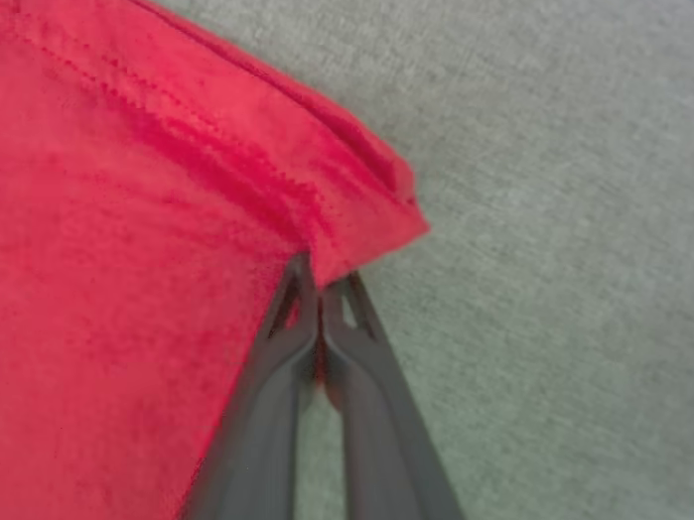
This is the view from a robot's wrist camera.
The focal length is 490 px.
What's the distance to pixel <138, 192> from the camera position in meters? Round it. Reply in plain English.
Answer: Maybe 0.11 m.
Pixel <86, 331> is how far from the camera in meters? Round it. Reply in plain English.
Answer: Roughly 0.11 m from the viewpoint.
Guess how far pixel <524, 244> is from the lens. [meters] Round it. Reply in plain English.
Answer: The camera is 0.12 m from pixel <524, 244>.
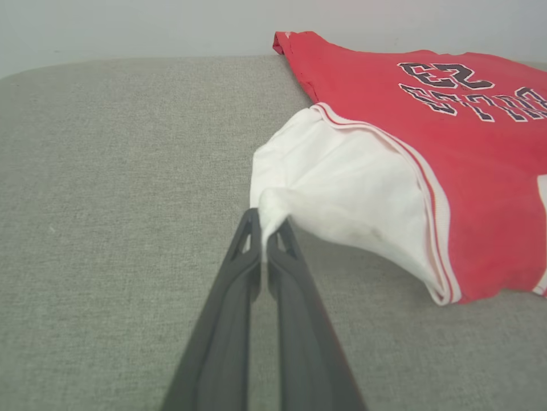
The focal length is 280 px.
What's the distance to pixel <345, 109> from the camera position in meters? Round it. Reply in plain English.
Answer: Maybe 0.25 m.
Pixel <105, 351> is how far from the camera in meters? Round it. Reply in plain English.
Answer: Roughly 0.14 m from the viewpoint.
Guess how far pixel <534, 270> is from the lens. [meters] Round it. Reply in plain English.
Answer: The camera is 0.17 m from pixel <534, 270>.
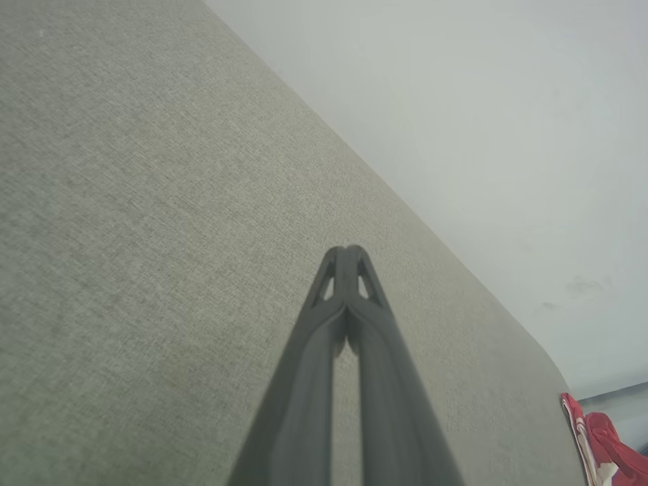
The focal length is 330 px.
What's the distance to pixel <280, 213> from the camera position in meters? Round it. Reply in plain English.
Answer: Maybe 0.25 m.
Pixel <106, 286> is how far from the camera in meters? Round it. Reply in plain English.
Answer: Roughly 0.16 m from the viewpoint.
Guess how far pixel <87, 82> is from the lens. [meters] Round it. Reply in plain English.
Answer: The camera is 0.20 m from pixel <87, 82>.
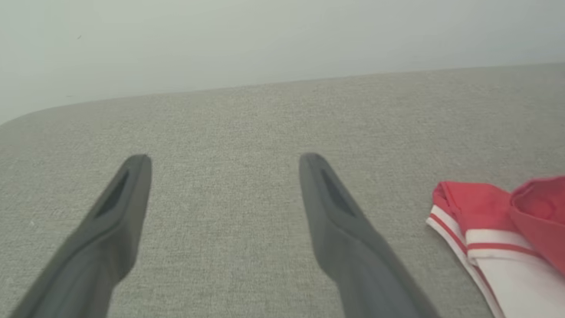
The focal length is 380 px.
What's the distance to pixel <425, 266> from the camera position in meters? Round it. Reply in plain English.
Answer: Maybe 0.23 m.
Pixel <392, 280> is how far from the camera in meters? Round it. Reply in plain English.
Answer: Roughly 0.07 m from the viewpoint.
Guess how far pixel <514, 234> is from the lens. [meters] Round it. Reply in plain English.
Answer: The camera is 0.22 m from pixel <514, 234>.
